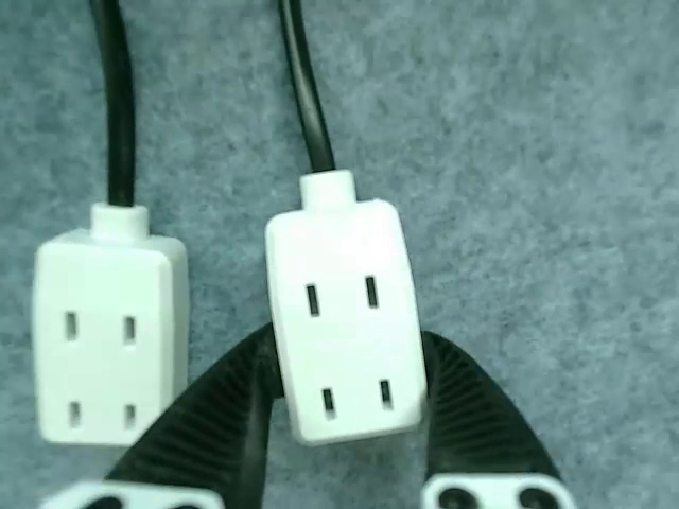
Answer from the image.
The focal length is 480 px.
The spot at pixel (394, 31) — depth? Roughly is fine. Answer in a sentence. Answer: As far as I can tell, the spot at pixel (394, 31) is 110 millimetres from the camera.
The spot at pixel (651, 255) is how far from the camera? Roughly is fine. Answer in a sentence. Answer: The photo places the spot at pixel (651, 255) at a depth of 124 millimetres.
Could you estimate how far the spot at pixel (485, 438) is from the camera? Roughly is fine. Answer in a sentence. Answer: Looking through the camera, the spot at pixel (485, 438) is about 86 millimetres away.
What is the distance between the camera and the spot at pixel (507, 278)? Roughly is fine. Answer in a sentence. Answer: From where the picture was taken, the spot at pixel (507, 278) is about 125 millimetres away.
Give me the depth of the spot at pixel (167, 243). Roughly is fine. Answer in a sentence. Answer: The photo places the spot at pixel (167, 243) at a depth of 116 millimetres.
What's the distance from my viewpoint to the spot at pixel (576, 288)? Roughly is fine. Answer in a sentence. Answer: The camera sees the spot at pixel (576, 288) at a depth of 126 millimetres.
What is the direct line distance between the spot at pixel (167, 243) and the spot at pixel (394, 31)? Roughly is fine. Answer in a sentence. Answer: The Euclidean distance from the spot at pixel (167, 243) to the spot at pixel (394, 31) measures 73 millimetres.
